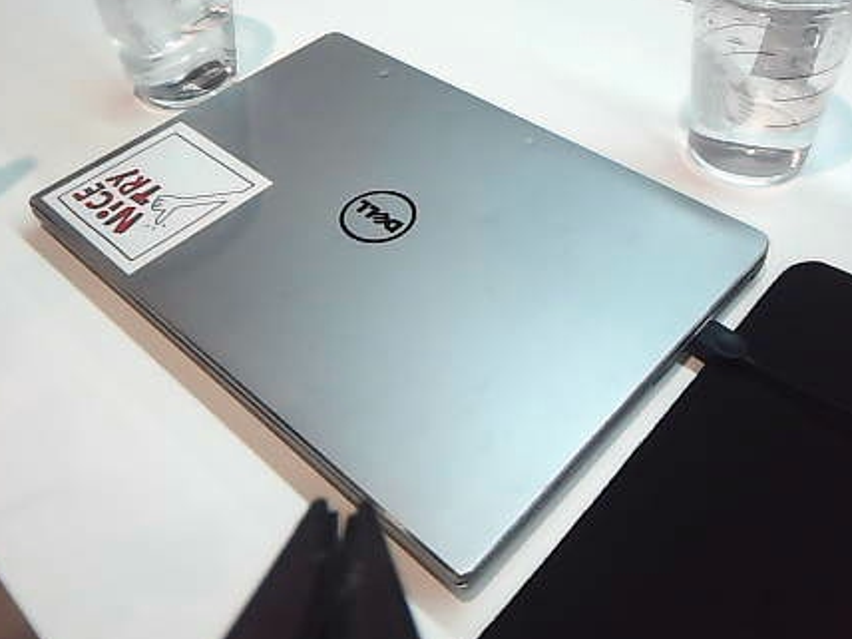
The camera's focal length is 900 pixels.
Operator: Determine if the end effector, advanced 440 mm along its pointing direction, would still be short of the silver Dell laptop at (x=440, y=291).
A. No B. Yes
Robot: A
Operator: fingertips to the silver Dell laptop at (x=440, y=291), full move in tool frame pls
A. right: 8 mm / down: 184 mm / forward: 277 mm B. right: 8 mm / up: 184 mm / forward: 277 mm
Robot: A
